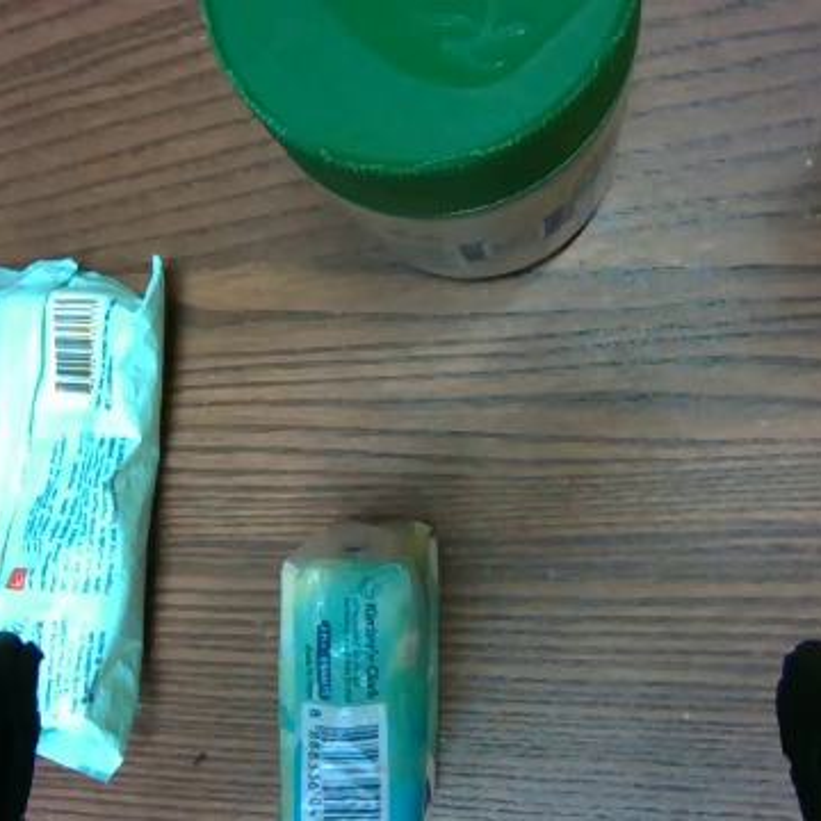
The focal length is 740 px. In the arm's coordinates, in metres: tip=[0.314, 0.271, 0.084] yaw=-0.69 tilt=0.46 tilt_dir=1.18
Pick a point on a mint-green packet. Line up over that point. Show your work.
Mint-green packet: pixel (359, 578)
Spot straight below the gripper: (481, 551)
Offset right in the image ~ -0.020 m
Offset up in the image ~ 0.003 m
Image right, in the arm's axes = (cos(yaw), sin(yaw)) = (cos(-0.69), sin(-0.69)) = (0.771, -0.637)
Image up, in the arm's axes = (-sin(yaw), cos(yaw)) = (0.637, 0.771)
Move = offset right * image right + offset up * image up = -0.020 * (0.771, -0.637) + 0.003 * (0.637, 0.771) = (-0.014, 0.015) m
Goal = tip + move = (0.314, 0.271) + (-0.014, 0.015) = (0.300, 0.286) m
Distance to move = sqrt((-0.014)**2 + 0.015**2) = 0.021 m
Lined up to begin with (within 0.02 m)? 0.021 >= 0.02, so no
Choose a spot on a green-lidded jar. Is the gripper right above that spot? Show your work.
Green-lidded jar: pixel (441, 103)
Spot straight below the gripper: (481, 551)
Offset right in the image ~ 0.000 m
Offset up in the image ~ 0.079 m
Image right, in the arm's axes = (cos(yaw), sin(yaw)) = (cos(-0.69), sin(-0.69)) = (0.771, -0.637)
Image up, in the arm's axes = (-sin(yaw), cos(yaw)) = (0.637, 0.771)
Move = offset right * image right + offset up * image up = 0.000 * (0.771, -0.637) + 0.079 * (0.637, 0.771) = (0.050, 0.061) m
Goal = tip + move = (0.314, 0.271) + (0.050, 0.061) = (0.364, 0.332) m
Distance to move = sqrt(0.050**2 + 0.061**2) = 0.079 m
Lined up (within 0.02 m)? 0.079 >= 0.02, so no
